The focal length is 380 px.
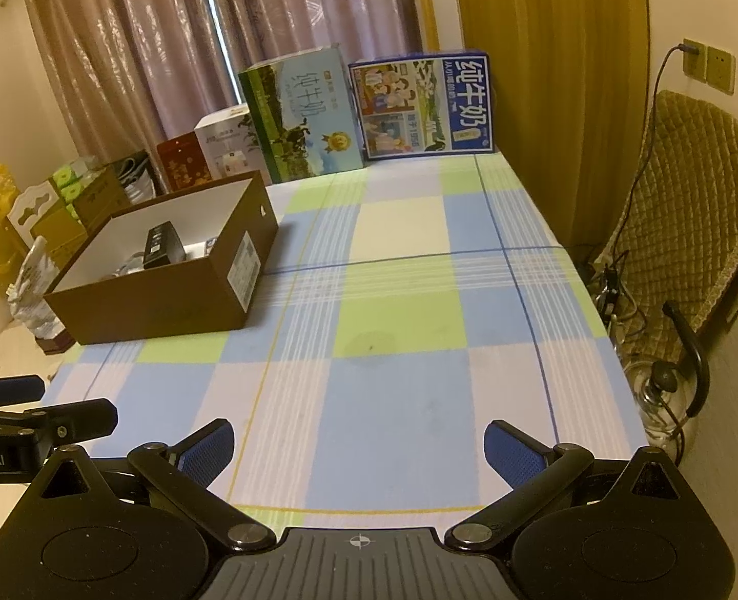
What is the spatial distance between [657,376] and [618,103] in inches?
28.62

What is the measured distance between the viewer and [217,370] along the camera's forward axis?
43.0 cm

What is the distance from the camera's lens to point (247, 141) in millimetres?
738

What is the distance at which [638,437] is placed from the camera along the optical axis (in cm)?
27.3

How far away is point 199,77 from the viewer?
4.579ft

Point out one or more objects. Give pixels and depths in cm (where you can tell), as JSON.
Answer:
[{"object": "brown cardboard box", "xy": [156, 304], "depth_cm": 45.2}, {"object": "black carton", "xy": [162, 244], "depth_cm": 54.1}, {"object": "quilted chair", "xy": [683, 217]}, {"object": "checked tablecloth", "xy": [402, 310], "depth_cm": 46.0}]

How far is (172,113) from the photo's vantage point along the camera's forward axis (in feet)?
4.905

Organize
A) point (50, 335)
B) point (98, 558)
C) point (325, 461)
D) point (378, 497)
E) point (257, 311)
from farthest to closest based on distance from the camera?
1. point (50, 335)
2. point (257, 311)
3. point (325, 461)
4. point (378, 497)
5. point (98, 558)

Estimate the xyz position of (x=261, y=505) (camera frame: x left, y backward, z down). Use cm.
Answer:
(9.5, -29.4, 18.1)

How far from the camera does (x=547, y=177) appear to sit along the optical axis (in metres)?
0.898

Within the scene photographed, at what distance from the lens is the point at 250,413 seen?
1.232 ft

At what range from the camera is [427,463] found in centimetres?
30.6

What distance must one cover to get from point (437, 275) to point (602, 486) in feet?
1.427

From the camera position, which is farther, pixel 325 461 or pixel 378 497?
pixel 325 461

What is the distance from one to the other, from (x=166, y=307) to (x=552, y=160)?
3.035 feet

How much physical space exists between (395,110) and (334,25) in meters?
0.942

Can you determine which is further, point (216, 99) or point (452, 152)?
point (216, 99)

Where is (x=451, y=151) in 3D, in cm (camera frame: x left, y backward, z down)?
(-17.8, -77.3, -32.5)
